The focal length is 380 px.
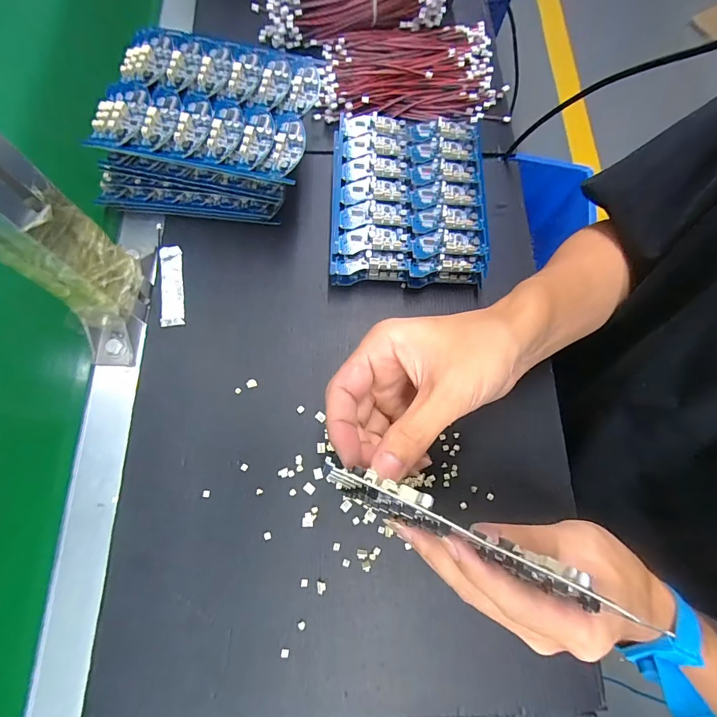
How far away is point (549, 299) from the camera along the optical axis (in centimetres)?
23.4

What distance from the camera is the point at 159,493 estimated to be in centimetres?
29.7

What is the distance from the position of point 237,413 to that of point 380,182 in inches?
9.63

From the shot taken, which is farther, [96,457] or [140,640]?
[96,457]

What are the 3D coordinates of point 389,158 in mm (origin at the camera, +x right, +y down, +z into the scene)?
(30, -192, 364)

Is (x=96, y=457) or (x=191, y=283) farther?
(x=191, y=283)

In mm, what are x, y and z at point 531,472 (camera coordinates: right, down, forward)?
(144, 94, 315)

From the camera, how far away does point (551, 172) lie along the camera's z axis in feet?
3.31

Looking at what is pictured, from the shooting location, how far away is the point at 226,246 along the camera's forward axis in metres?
0.36

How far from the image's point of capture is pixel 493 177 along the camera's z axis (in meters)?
0.41

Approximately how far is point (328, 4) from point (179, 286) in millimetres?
346

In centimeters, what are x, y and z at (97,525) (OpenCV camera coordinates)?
(-20.0, 12.8, 29.2)

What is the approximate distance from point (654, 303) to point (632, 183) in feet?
0.33

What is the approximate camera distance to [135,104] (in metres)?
0.31

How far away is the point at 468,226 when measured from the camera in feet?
1.14

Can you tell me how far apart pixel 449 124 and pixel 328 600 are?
1.444 feet

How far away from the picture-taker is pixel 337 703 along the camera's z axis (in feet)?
0.87

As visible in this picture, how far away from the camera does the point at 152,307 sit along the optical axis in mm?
343

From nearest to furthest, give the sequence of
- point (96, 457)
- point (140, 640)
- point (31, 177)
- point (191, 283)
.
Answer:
point (31, 177) → point (140, 640) → point (96, 457) → point (191, 283)

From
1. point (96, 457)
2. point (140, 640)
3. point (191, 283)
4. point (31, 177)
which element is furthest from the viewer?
point (191, 283)

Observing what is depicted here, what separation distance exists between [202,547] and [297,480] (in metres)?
0.09

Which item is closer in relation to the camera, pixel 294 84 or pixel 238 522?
pixel 238 522

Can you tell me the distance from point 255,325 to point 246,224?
103 mm
